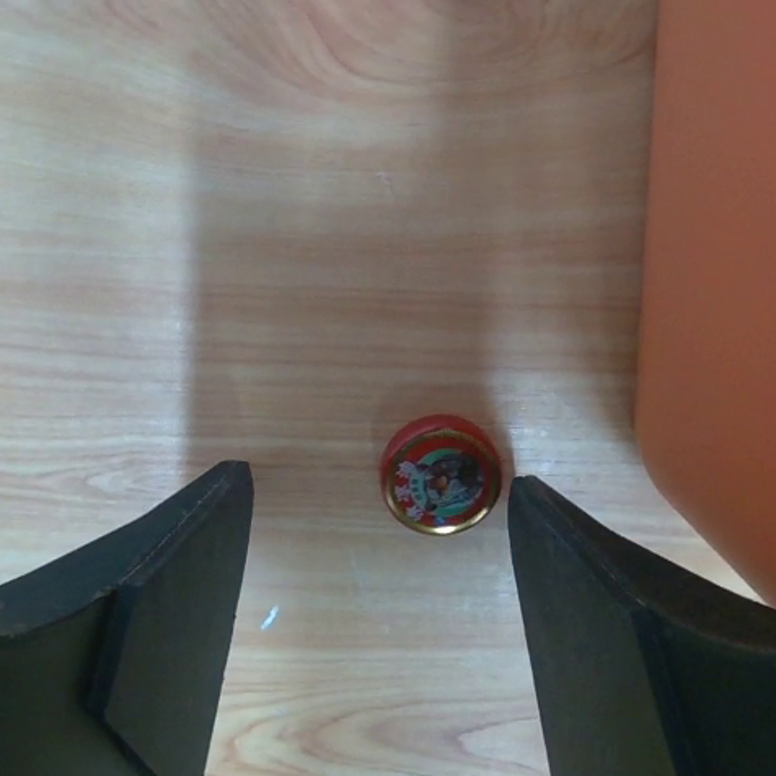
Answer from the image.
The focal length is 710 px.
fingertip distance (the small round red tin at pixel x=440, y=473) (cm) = 1.4
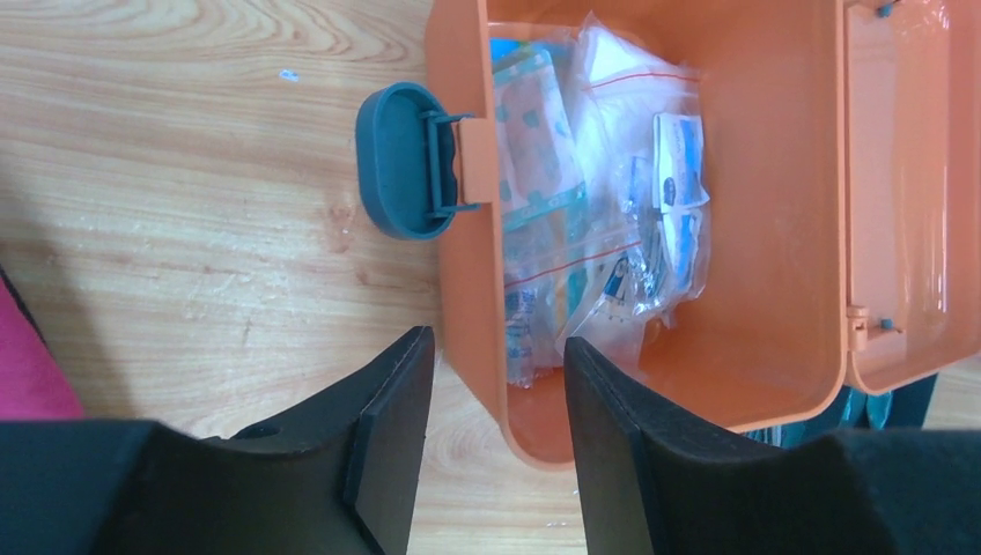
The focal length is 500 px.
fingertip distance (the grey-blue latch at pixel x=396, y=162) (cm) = 6.2
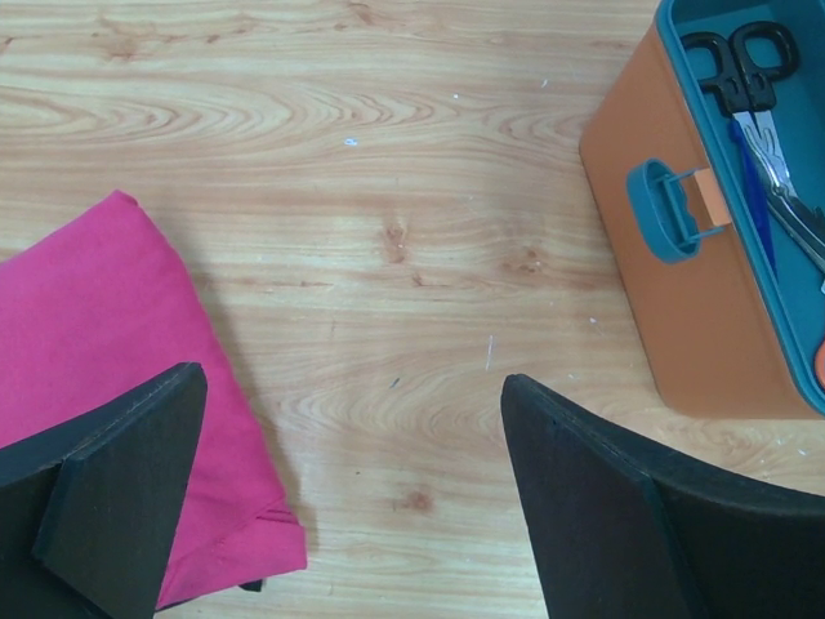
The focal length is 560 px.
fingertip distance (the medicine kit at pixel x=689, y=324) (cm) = 23.1
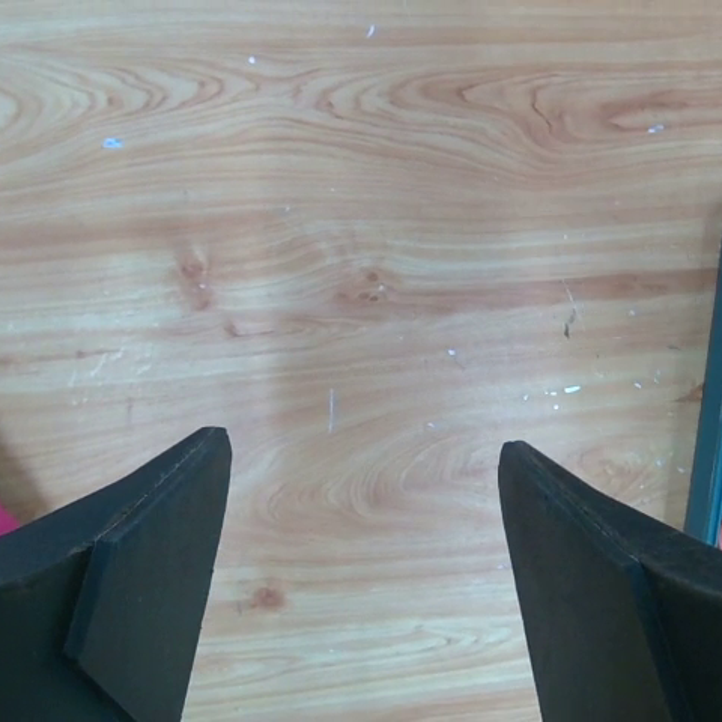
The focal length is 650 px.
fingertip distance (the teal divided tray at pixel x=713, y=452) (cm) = 27.7
